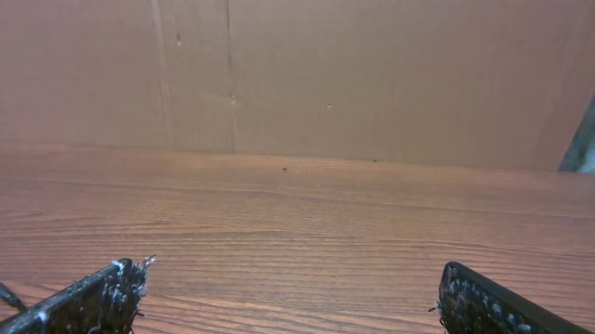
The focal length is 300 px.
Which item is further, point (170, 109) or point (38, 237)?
point (170, 109)

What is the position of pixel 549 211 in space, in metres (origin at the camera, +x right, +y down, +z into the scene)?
(0.401, 0.072, 0.470)

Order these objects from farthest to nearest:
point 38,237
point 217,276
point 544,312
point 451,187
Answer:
point 451,187, point 38,237, point 217,276, point 544,312

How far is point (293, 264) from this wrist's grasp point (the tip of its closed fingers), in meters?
0.273

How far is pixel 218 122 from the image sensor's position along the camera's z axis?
24.76 inches

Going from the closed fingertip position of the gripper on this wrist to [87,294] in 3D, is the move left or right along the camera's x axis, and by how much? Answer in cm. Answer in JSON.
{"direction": "left", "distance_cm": 4.8}

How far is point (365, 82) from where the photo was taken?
569 millimetres

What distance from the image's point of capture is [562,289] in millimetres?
329

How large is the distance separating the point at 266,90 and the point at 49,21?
1.425 ft

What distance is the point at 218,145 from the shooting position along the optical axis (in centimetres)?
65.0

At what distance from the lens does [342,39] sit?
1.777 feet

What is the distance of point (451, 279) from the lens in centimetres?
8.9

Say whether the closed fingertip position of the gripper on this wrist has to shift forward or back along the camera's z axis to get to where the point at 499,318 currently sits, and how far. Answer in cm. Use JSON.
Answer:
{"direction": "back", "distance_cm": 2.6}

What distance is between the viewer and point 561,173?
590 mm

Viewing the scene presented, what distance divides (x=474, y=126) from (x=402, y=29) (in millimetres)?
239

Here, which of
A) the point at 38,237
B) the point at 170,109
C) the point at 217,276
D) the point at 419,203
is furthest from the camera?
the point at 170,109

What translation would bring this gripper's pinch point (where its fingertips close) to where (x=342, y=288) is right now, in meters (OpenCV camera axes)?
(0.052, 0.098, 0.230)

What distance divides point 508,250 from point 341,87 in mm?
371

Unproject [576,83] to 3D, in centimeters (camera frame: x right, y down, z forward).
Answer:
(50.7, -14.7, 53.8)

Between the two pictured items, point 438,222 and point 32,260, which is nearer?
point 32,260

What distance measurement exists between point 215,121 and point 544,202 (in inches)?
24.11

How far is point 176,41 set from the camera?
570 mm

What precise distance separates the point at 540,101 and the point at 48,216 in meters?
0.844

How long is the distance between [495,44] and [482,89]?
79 millimetres

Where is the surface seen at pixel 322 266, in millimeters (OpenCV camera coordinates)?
(32, 119, 353)

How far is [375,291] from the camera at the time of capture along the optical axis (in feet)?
1.056

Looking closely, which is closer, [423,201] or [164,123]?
[423,201]
